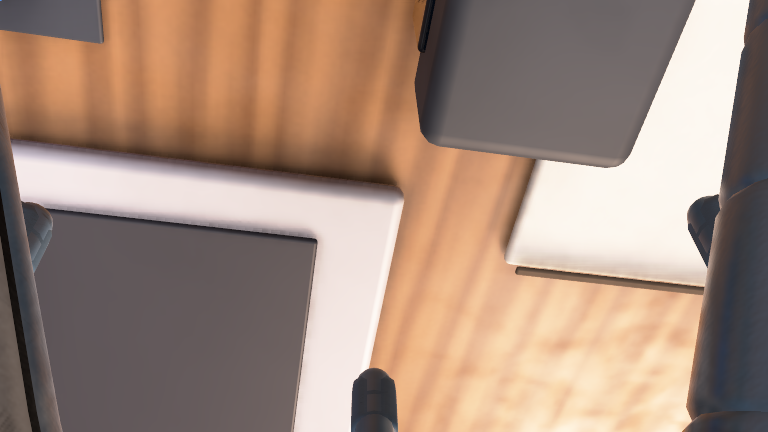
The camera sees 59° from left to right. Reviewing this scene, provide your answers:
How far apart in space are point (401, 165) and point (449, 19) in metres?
0.12

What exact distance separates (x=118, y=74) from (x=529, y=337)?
0.27 metres

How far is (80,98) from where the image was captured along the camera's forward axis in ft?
1.01

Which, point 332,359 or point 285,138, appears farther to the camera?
point 332,359

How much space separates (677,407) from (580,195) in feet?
0.65

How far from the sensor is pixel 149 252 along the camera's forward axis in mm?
338

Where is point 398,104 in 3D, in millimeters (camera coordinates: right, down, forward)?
(7, -52, 313)

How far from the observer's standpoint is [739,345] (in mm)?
45

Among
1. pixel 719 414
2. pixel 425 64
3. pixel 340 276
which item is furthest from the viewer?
pixel 340 276

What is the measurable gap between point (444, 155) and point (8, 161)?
283mm

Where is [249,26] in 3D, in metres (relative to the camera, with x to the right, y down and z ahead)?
(-0.058, -0.082, 0.290)

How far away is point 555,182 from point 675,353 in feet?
0.53

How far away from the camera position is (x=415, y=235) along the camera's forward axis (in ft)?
1.17

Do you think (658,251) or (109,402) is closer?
(658,251)

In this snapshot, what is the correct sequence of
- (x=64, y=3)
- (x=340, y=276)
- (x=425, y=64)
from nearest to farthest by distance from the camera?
(x=425, y=64) → (x=64, y=3) → (x=340, y=276)

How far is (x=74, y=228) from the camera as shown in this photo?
329 mm

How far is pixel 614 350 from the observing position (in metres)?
0.41

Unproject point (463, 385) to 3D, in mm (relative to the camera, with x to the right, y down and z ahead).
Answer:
(50, 108, 428)

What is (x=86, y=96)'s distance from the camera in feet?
1.01

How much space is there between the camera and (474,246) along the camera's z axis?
1.190 feet

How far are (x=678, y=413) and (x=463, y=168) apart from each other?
24.8 centimetres

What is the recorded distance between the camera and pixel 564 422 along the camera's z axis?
45.1 cm

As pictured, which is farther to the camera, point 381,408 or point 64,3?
point 64,3
